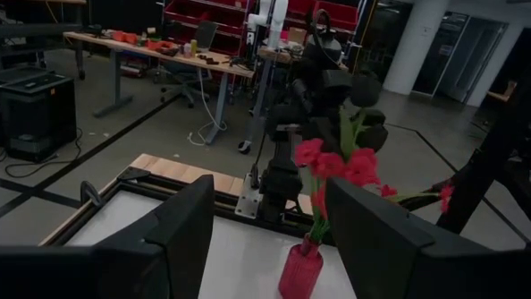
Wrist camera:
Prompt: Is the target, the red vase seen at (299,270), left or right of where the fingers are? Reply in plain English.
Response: Relative to the gripper, the red vase seen at (299,270) is on the right.

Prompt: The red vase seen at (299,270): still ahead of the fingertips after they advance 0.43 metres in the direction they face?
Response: no

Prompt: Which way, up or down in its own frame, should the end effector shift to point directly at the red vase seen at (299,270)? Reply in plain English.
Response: In gripper coordinates, the vertical direction toward the red vase seen at (299,270) is down.

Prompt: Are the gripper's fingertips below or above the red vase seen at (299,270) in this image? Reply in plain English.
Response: In the image, the gripper's fingertips are above the red vase seen at (299,270).

